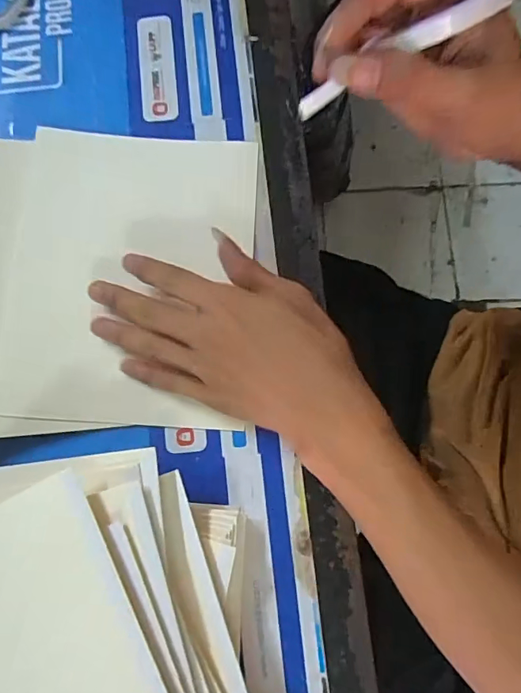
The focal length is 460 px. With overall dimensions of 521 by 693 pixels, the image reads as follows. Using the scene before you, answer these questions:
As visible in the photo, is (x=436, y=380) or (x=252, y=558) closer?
(x=252, y=558)

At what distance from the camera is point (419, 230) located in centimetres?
116.5

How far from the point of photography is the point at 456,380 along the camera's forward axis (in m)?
0.456

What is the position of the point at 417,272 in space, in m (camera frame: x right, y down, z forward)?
(0.376, -0.177, 1.164)

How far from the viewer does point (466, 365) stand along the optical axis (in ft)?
1.515

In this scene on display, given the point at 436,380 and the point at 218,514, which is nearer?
the point at 218,514

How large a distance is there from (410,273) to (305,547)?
3.244ft

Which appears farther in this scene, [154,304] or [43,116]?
[43,116]

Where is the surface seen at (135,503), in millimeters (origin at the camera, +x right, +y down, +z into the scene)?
(-69, 86, 242)

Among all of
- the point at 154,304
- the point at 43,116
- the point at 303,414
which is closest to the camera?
the point at 303,414

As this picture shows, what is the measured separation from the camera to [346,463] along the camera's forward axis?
0.810 ft

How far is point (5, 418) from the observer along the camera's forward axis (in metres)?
0.278

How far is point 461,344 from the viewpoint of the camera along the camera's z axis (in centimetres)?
48.0

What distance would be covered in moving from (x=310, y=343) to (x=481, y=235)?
1060mm

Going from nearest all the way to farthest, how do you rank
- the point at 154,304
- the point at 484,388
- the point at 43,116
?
the point at 154,304
the point at 43,116
the point at 484,388

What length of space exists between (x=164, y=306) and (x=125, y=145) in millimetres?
144

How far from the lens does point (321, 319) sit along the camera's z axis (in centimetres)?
26.5

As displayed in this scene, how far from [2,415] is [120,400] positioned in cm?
7.5

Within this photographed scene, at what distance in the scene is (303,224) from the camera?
339 millimetres

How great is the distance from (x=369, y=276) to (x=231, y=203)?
0.270 m

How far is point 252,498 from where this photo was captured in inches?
11.41

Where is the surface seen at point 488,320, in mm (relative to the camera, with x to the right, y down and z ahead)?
(233, -25, 499)

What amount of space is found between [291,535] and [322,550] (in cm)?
2.1
